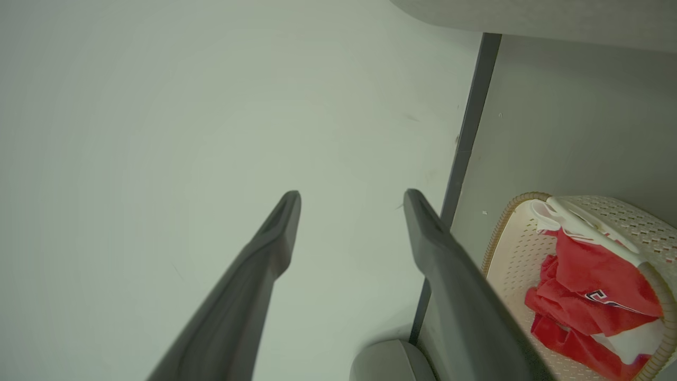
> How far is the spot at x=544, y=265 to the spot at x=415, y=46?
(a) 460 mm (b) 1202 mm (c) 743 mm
a
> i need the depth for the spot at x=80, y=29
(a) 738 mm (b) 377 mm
b
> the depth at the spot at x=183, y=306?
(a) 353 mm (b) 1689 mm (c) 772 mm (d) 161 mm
c
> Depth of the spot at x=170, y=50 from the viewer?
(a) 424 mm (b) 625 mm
a
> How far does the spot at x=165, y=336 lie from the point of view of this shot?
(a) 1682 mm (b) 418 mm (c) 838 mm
c
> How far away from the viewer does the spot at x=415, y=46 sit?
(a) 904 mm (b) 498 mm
b
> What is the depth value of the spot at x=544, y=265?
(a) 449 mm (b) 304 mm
a
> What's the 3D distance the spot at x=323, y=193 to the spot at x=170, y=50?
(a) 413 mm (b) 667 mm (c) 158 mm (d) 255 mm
a
